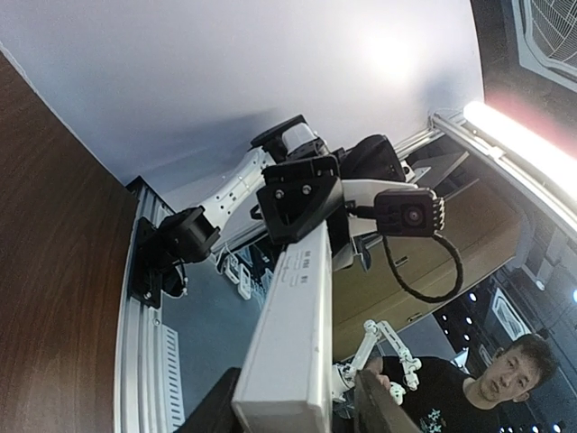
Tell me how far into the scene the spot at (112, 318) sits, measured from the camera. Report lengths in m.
~0.368 metres

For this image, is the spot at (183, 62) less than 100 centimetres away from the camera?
yep

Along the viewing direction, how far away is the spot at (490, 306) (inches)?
~159.4 inches

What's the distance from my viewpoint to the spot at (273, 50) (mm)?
~536 millimetres

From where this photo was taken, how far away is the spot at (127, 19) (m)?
~0.411 metres

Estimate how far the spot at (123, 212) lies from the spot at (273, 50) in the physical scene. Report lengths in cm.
~43.6 centimetres

